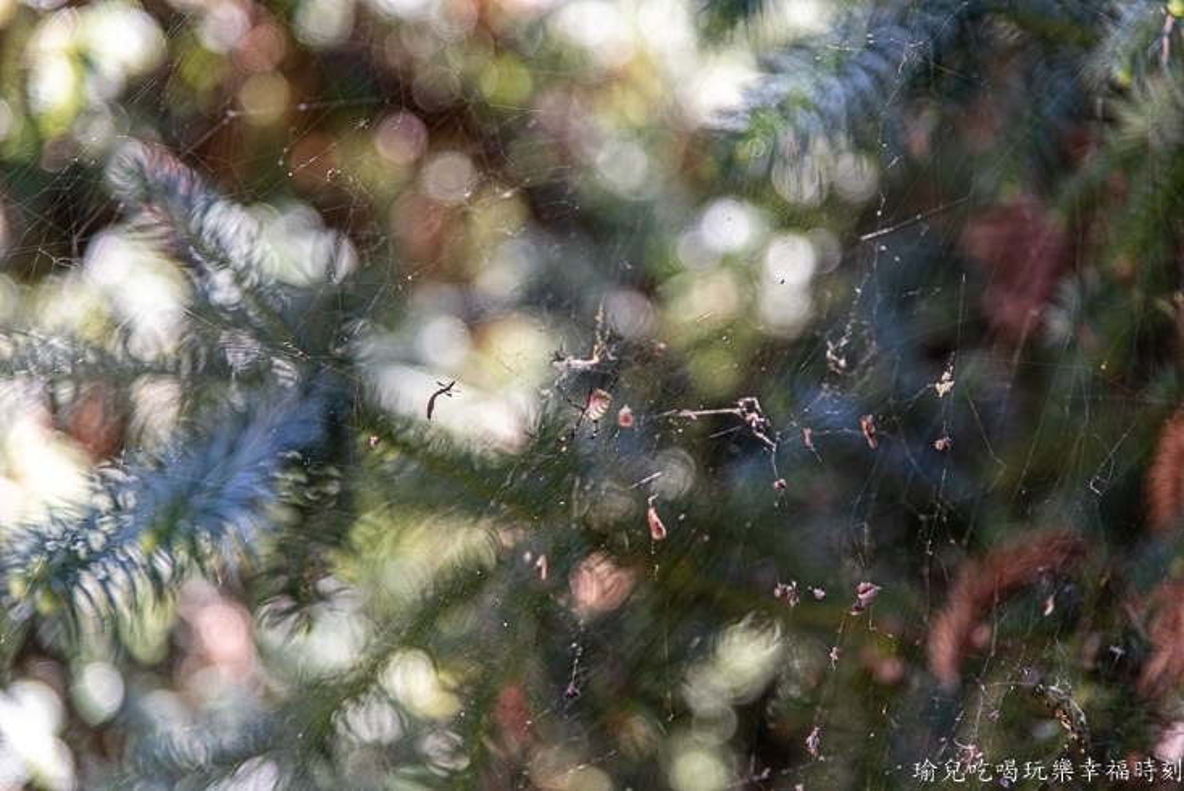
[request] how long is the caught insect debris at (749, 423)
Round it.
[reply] 1in
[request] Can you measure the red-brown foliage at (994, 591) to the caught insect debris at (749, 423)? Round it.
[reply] 2in
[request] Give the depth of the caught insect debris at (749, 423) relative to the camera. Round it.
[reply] 12in
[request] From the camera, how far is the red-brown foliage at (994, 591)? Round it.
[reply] 11in
